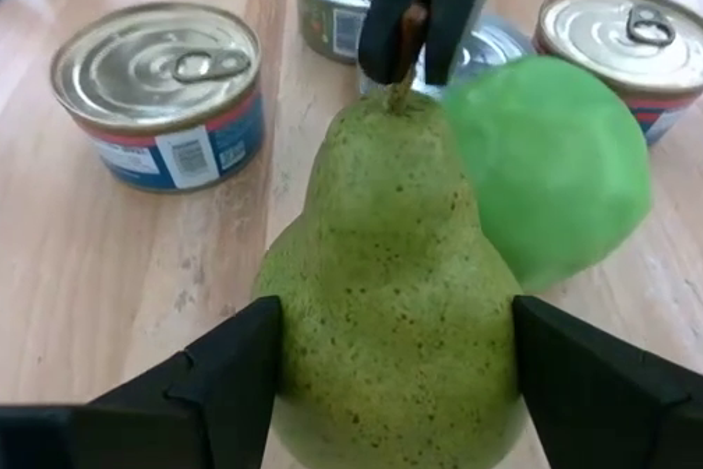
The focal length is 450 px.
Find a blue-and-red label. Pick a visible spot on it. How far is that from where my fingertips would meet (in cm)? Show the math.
Where the fingertips would meet: pixel (392, 310), depth ~ 10.9 cm
Blue-and-red label: pixel (177, 161), depth ~ 18.5 cm
Forward = object depth - fingertip depth = 18.5 - 10.9 = 7.6 cm
Right of the fingertips ~ -8.1 cm
Down from the fingertips ~ -4.8 cm
Total distance = sqrt(forward**2 + right**2 + down**2) = sqrt(7.6**2 + (-8.1)**2 + (-4.8)**2) = 12.1 cm
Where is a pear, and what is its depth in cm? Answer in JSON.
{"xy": [398, 412], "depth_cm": 8.9}
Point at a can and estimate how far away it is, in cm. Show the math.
Position in the image: (156, 70)
Edges: (60, 102), (259, 92)
Size in the image = sqrt((259 - 60)**2 + (102 - 92)**2) = 199 px
Real size ~ 7.7 cm
Depth = focal length * real size / size in the image = 450 * 7.7 / 199 = 17.4 cm
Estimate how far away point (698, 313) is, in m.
0.178
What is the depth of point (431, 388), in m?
0.089
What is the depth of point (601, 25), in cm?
22.0
